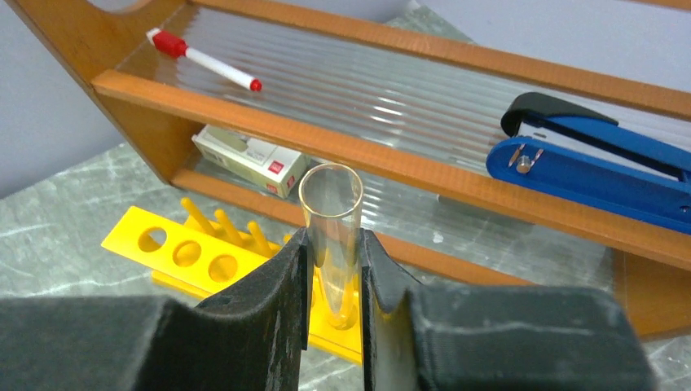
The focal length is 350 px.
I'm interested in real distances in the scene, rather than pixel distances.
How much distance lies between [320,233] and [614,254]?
37.3 centimetres

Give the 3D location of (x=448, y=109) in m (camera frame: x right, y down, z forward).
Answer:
(0.073, -0.064, 0.268)

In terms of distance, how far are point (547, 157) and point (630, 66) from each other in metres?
0.293

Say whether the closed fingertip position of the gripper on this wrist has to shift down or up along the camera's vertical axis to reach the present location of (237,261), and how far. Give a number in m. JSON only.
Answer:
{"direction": "down", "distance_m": 0.033}

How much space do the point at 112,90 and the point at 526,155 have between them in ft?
0.970

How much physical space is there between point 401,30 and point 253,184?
0.708 ft

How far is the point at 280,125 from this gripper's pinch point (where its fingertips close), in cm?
12.5

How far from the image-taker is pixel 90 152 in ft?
1.422

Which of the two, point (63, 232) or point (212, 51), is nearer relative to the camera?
point (212, 51)

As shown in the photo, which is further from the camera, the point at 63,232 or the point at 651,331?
the point at 63,232

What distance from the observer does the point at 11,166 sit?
39.2cm

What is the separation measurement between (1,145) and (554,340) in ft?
1.712

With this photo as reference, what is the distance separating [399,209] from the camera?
0.389 m

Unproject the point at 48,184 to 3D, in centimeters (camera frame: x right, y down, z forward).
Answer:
(-35.3, -1.1, 40.7)

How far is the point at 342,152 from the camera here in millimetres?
235

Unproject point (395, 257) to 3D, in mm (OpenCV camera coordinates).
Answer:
(42, 62, 344)

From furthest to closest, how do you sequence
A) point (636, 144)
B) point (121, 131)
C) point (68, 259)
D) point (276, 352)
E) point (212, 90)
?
point (68, 259) > point (121, 131) > point (212, 90) > point (636, 144) > point (276, 352)

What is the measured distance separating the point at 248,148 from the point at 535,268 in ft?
1.048

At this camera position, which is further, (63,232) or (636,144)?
(63,232)

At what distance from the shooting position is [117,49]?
27.7 cm

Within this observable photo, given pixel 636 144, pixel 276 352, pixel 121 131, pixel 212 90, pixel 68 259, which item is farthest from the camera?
pixel 68 259

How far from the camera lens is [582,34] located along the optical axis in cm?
41.7

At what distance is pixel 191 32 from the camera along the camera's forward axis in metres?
0.308

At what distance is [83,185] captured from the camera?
1.333 ft

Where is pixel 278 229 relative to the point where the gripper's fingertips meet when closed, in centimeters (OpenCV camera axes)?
(-7.3, 1.9, 22.8)

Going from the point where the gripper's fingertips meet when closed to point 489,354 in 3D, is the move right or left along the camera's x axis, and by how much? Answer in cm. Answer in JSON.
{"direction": "right", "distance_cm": 1.8}

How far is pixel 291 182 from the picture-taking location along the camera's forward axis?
1.207ft
